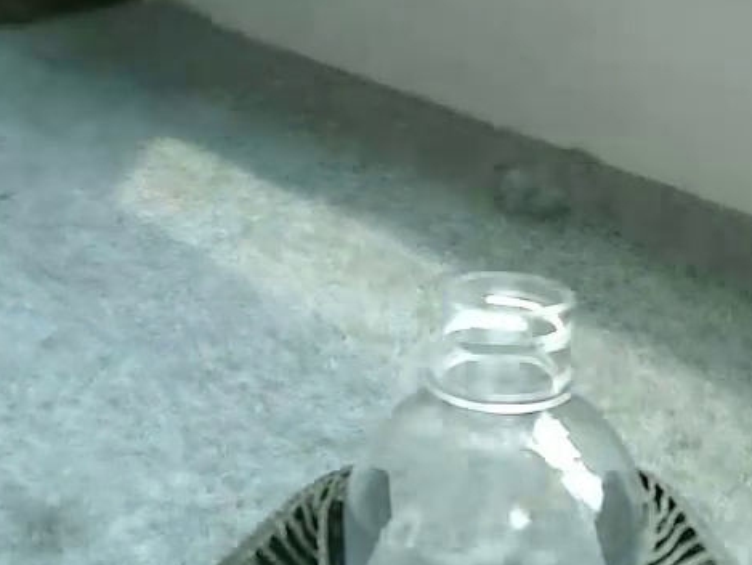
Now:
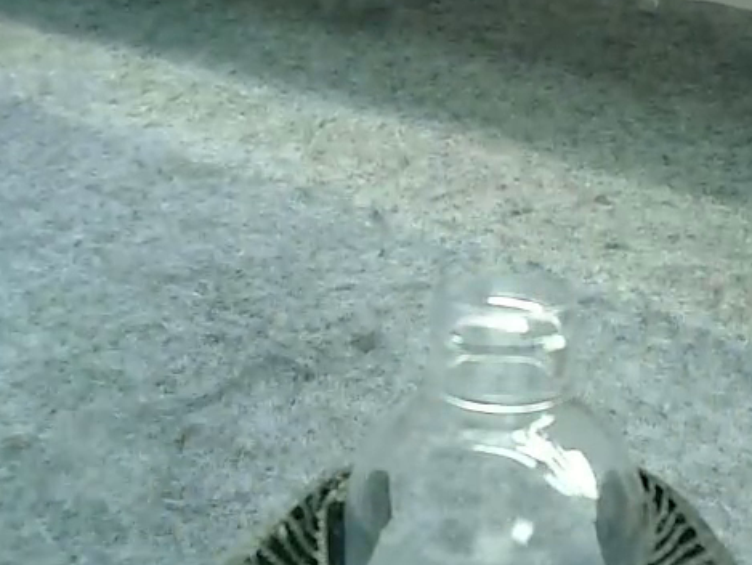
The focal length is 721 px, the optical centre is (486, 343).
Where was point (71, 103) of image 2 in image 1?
[268, 246]
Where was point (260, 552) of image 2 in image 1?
on the gripper
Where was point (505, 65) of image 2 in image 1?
[680, 283]
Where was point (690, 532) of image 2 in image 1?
on the gripper
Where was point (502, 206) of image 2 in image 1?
[669, 428]
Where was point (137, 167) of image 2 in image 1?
[315, 318]
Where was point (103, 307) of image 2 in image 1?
[257, 453]
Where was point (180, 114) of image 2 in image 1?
[364, 275]
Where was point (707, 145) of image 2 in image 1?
out of view
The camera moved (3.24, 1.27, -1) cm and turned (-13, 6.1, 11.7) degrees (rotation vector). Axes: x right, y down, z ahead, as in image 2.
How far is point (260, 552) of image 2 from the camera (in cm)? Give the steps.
In image 1: it moves with the camera, so can't triangulate
Depth by eye ≈ 9.8 cm
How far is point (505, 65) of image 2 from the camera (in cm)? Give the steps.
In image 1: (680, 283)
Lens distortion: small
Corrected for the turn = (680, 283) rotated by (13, -6.1, -11.7) degrees = (574, 84)
Shift in x = 574 - 505 = 69 px
Pixels from centre = 574 - 486 = 88 px
Depth = (focal length · move right - pixels from centre · move ahead) / shift = (721 · 3.24 - 88 · (-1)) / 69 = (2336.04 - (-88)) / 69 = 2424.04 / 69 = 35.1 cm
